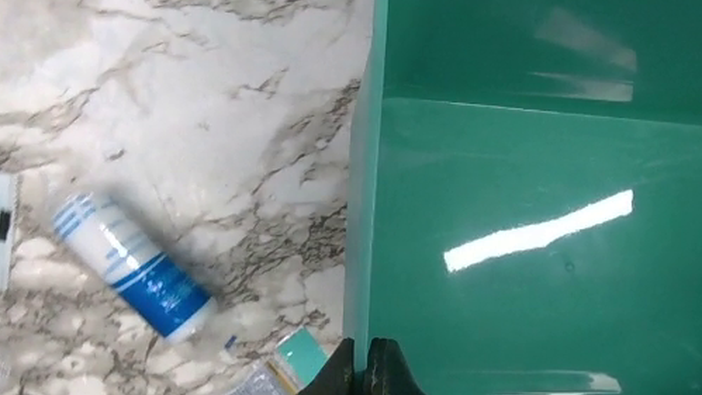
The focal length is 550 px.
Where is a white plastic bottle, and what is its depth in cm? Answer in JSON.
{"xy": [93, 225], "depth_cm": 25.1}
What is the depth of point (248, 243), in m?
0.304
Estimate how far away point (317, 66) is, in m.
0.299
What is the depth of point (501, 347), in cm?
25.3
